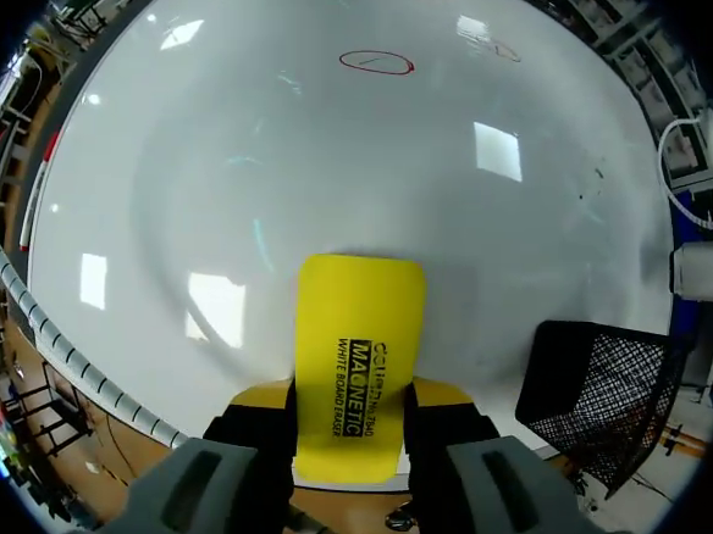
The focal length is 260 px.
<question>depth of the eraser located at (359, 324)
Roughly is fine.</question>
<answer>Roughly 11 cm.</answer>
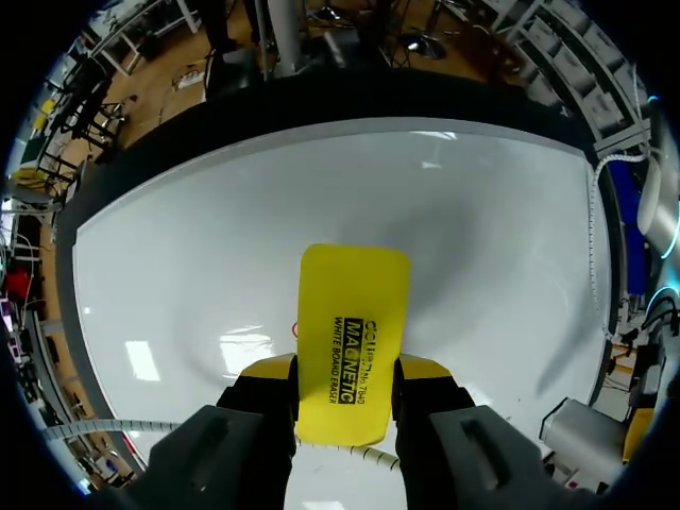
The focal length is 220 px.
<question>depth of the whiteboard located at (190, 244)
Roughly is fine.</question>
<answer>Roughly 15 cm.</answer>
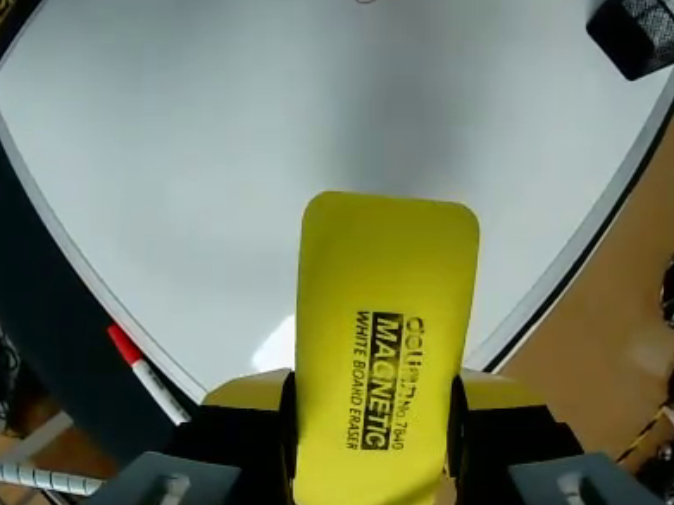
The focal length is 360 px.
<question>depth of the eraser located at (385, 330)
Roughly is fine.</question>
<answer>Roughly 11 cm.</answer>
